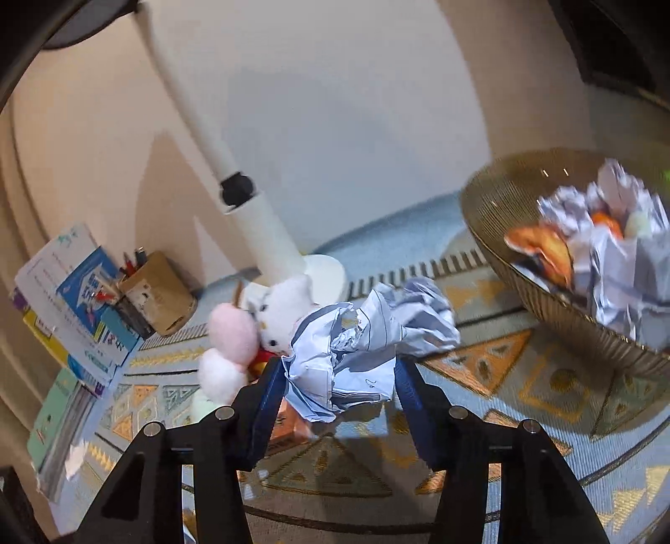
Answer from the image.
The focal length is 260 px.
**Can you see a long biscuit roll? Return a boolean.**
False

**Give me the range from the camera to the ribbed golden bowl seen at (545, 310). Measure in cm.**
8.6 cm

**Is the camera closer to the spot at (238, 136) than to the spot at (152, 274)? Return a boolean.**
True

